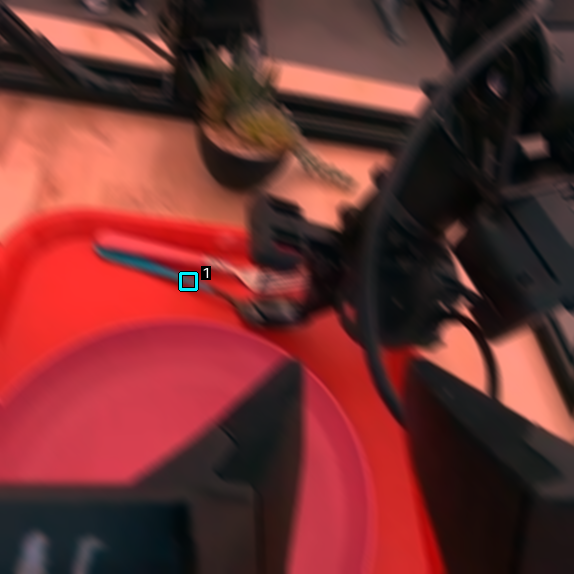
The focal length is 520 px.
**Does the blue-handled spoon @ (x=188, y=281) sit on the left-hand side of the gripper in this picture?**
Yes

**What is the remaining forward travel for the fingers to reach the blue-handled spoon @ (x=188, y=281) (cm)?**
Still 32.5 cm.

